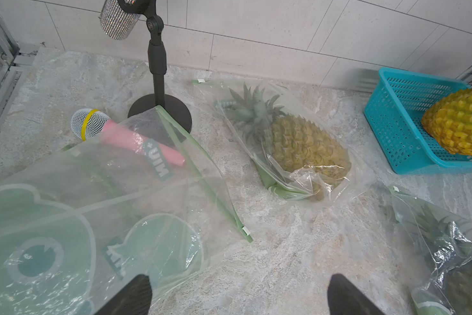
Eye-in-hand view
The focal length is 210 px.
Turn this picture through a full turn: is the green zip strip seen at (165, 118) then on the left or right of it? Return JSON. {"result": "left"}
If the camera swivels sideways, in which direction, left or right, does the green zip strip get centred before it is lost? Return JSON. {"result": "left"}
